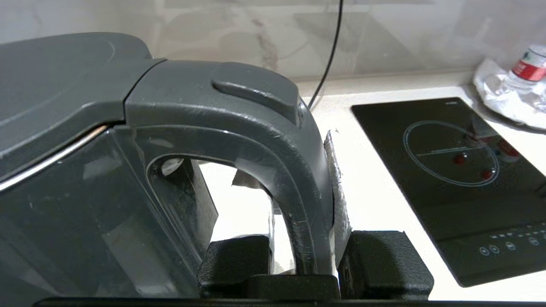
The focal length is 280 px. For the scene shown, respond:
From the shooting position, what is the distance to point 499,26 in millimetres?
668

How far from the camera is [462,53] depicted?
2.320 feet

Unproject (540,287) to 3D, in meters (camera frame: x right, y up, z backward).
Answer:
(0.396, -0.188, -0.404)

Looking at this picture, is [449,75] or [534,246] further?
[449,75]

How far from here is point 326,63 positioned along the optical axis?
0.66m

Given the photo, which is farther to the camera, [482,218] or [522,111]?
[522,111]

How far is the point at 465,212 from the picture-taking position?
0.48m

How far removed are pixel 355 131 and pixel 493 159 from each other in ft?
0.94

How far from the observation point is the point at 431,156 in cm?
57.0

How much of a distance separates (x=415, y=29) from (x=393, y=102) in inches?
6.68

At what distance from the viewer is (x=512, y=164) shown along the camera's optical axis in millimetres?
565

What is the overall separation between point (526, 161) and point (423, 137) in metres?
0.21

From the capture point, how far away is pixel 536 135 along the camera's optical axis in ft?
2.09

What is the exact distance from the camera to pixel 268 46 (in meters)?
0.60

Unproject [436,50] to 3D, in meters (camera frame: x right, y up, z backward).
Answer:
(0.416, 0.270, -0.688)

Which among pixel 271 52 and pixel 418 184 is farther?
pixel 271 52

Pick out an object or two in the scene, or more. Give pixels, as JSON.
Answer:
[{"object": "electric kettle", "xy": [85, 178]}]

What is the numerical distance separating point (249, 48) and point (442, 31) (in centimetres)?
46.3
